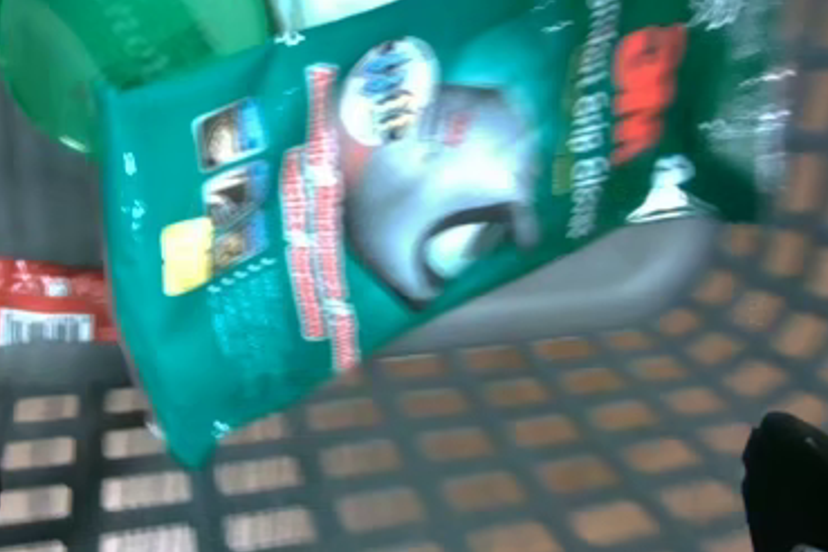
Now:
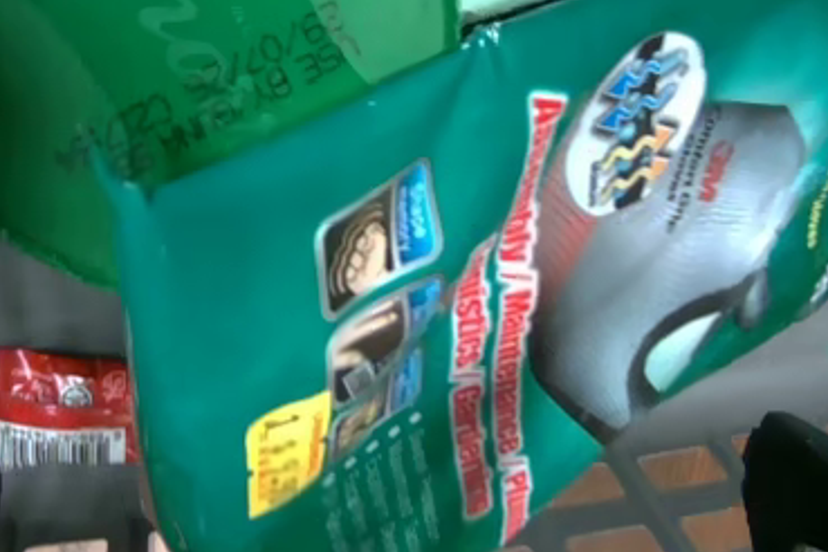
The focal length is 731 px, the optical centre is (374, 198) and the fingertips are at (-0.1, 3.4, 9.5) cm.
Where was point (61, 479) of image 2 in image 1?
[46, 351]
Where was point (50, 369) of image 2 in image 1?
[40, 272]
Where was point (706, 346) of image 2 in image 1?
[486, 255]
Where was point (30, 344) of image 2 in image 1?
[26, 256]
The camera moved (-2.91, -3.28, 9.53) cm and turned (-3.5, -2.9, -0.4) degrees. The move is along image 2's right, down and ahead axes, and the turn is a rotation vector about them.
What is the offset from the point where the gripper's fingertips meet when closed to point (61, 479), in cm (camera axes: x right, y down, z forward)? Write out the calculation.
Same point in image 1: (46, 351)
Lens distortion: small
With the camera's turn undone = (46, 351) rotated by (3.5, 2.9, 0.4) degrees = (92, 300)
Parallax in y = 300 - 479 = -179 px
Pixels from centre = 300 - 198 = 102 px
Depth = (focal length × move down - pixels from centre × move ahead) / parallax = (731 × (-3.28) - 102 × 9.53) / (-179) = (-2397.68 - 972.06) / (-179) = -3369.74 / (-179) = 18.8 cm
Right of the camera = (x - centre x) × depth / focal length = (61 - 374) × 18.8 / 731 = -8.0 cm
Down from the camera = (y - centre y) × depth / focal length = (479 - 198) × 18.8 / 731 = 7.2 cm
From the fingertips = (right, down, depth) - fingertips = (-8.0, 7.2, 18.8) - (-0.1, 3.4, 9.5) = (-7.9, 3.8, 9.3) cm
Between the fingers? no
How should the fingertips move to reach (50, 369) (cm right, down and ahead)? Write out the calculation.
Same point in image 1: (40, 272)
Lens distortion: small
With the camera's turn undone = (40, 272) rotated by (3.5, 2.9, 0.4) degrees = (85, 224)
Parallax in y = 224 - 369 = -145 px
Pixels from centre = 224 - 198 = 26 px
Depth = (focal length × move down - pixels from centre × move ahead) / parallax = (731 × (-3.28) - 26 × 9.53) / (-145) = (-2397.68 - 247.78) / (-145) = -2645.46 / (-145) = 18.2 cm
Right of the camera = (x - centre x) × depth / focal length = (50 - 374) × 18.2 / 731 = -8.1 cm
Down from the camera = (y - centre y) × depth / focal length = (369 - 198) × 18.2 / 731 = 4.3 cm
From the fingertips = (right, down, depth) - fingertips = (-8.1, 4.3, 18.2) - (-0.1, 3.4, 9.5) = (-8.0, 0.9, 8.7) cm
Between the fingers? no
